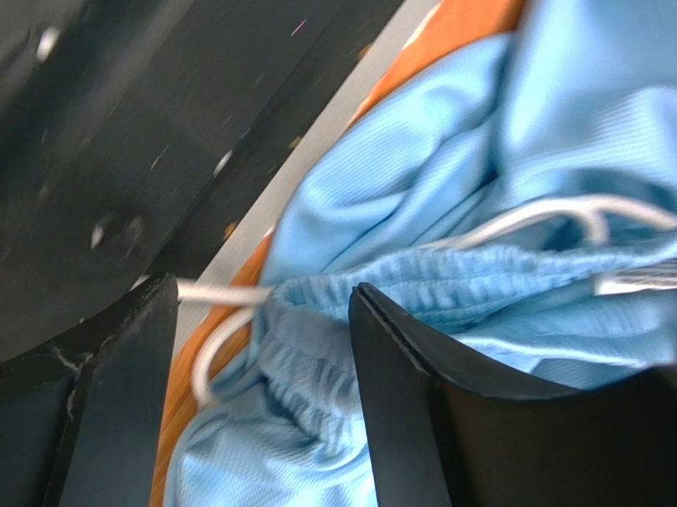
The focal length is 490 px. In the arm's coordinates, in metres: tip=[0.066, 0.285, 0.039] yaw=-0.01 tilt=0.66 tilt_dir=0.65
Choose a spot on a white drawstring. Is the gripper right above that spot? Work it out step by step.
White drawstring: pixel (226, 295)
Spot straight below the gripper: (219, 247)
Gap right in the image ≈ -0.001 m
Gap up in the image ≈ -0.018 m
Image right, in the arm's axes = (cos(yaw), sin(yaw)) = (cos(-0.01), sin(-0.01)) = (1.000, -0.010)
Image up, in the arm's axes = (-sin(yaw), cos(yaw)) = (0.010, 1.000)
Move = gap right * image right + gap up * image up = -0.001 * (1.000, -0.010) + (-0.018) * (0.010, 1.000) = (-0.001, -0.018) m
Goal = tip + move = (0.066, 0.285) + (-0.001, -0.018) = (0.065, 0.267) m
Length of the move = sqrt((-0.001)^2 + (-0.018)^2) = 0.018 m
Lined up (within 0.02 m)? 0.018 < 0.02, so yes
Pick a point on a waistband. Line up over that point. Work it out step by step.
Waistband: pixel (423, 287)
Spot straight below the gripper: (219, 247)
Gap right in the image ≈ 0.056 m
Gap up in the image ≈ -0.011 m
Image right, in the arm's axes = (cos(yaw), sin(yaw)) = (cos(-0.01), sin(-0.01)) = (1.000, -0.010)
Image up, in the arm's axes = (-sin(yaw), cos(yaw)) = (0.010, 1.000)
Move = gap right * image right + gap up * image up = 0.056 * (1.000, -0.010) + (-0.011) * (0.010, 1.000) = (0.056, -0.012) m
Goal = tip + move = (0.066, 0.285) + (0.056, -0.012) = (0.122, 0.273) m
Length of the move = sqrt(0.056^2 + (-0.012)^2) = 0.057 m
Lined up before the move (within 0.02 m)? 0.057 >= 0.02, so no
